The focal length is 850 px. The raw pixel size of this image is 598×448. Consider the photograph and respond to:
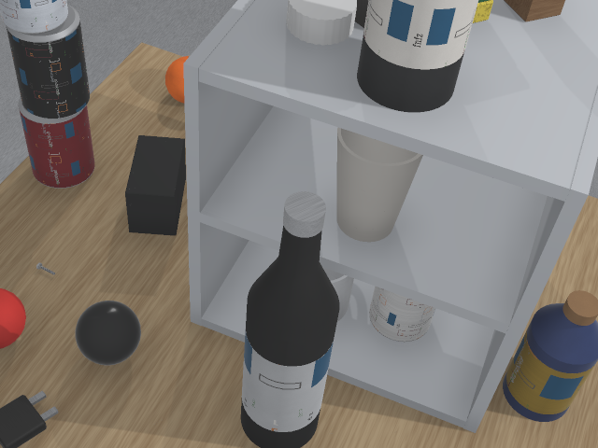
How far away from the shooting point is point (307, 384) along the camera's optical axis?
28.52 inches

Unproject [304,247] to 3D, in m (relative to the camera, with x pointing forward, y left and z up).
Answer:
(0.622, -0.004, -0.017)

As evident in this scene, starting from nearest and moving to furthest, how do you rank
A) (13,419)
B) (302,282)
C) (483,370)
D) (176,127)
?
(302,282) < (13,419) < (483,370) < (176,127)

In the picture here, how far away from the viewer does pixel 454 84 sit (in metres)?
0.640

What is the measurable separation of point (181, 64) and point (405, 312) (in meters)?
0.465

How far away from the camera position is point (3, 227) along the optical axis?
967 mm

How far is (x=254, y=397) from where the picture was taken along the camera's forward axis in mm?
753

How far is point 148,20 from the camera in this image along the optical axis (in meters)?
2.495

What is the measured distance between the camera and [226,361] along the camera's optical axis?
870 millimetres

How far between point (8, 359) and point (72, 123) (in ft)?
0.882

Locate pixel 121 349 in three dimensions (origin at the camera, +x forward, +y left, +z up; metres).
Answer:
(0.821, 0.172, -0.121)

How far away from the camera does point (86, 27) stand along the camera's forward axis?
96.33 inches

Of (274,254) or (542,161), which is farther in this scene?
(274,254)

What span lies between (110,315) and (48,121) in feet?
0.818

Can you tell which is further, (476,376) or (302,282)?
(476,376)

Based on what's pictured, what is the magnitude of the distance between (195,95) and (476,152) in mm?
223

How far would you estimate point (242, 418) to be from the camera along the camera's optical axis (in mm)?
812
